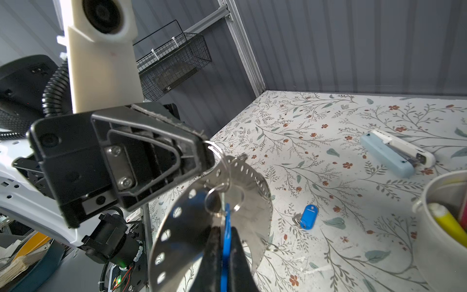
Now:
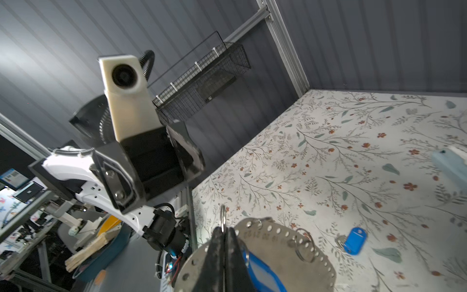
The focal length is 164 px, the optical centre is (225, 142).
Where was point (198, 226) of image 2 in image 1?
[154, 229]
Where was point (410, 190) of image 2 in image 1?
[348, 168]
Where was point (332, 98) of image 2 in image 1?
[284, 97]
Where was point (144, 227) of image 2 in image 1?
[85, 237]
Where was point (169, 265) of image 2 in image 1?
[117, 279]
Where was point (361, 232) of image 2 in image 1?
[313, 208]
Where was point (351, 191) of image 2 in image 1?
[303, 174]
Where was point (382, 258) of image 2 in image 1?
[331, 227]
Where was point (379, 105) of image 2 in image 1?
[321, 102]
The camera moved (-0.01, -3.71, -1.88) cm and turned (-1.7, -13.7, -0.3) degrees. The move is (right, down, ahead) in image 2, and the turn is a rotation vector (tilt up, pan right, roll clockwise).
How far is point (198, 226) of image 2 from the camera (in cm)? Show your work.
In image 1: (154, 229)
Lens distortion: small, but non-square pixels can throw off triangulation
Depth by eye ≈ 55.9 cm
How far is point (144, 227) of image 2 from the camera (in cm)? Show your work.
In image 1: (85, 237)
Lens distortion: small, but non-square pixels can throw off triangulation
Depth by eye ≈ 44.1 cm
